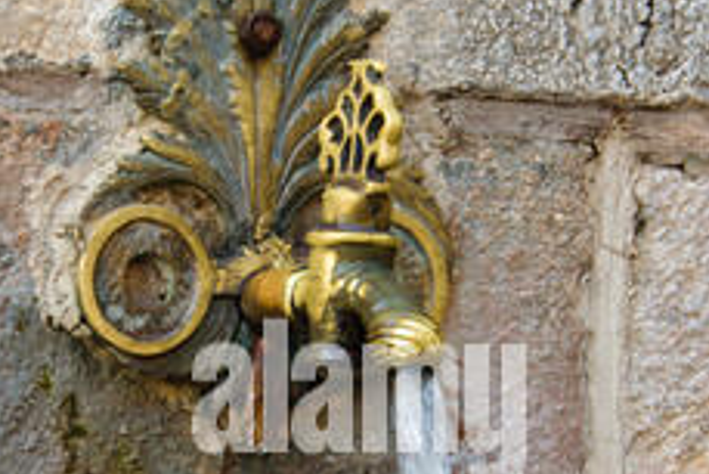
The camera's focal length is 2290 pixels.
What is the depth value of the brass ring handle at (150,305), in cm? 102.2
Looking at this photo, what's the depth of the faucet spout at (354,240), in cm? 98.1
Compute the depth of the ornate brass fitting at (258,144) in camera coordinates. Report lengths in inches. 40.9
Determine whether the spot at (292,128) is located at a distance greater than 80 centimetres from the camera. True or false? true
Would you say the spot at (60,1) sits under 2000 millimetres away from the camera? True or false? true
